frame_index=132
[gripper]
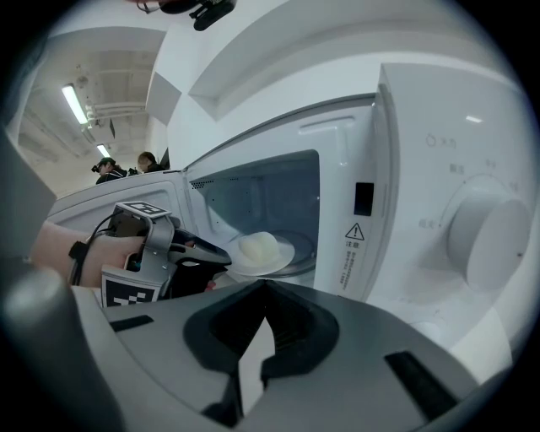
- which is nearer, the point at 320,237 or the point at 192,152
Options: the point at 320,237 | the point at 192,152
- the point at 320,237
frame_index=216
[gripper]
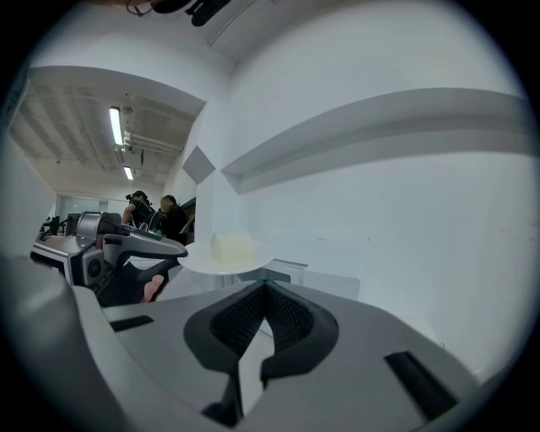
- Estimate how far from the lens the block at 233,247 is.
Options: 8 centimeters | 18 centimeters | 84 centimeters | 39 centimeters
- 18 centimeters
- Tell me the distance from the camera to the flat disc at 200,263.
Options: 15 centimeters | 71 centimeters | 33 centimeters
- 15 centimeters
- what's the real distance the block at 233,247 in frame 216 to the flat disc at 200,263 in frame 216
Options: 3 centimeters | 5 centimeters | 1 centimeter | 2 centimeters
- 5 centimeters
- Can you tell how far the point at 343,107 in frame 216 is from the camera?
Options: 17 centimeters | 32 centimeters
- 32 centimeters
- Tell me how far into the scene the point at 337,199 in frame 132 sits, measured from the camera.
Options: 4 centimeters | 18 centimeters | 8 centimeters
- 8 centimeters
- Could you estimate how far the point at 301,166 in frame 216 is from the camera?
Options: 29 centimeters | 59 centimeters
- 59 centimeters
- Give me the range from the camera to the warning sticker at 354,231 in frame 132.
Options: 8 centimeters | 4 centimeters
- 8 centimeters
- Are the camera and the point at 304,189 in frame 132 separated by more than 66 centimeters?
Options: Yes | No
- No
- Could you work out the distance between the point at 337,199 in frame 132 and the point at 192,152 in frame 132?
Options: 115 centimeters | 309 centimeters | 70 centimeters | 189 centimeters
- 70 centimeters
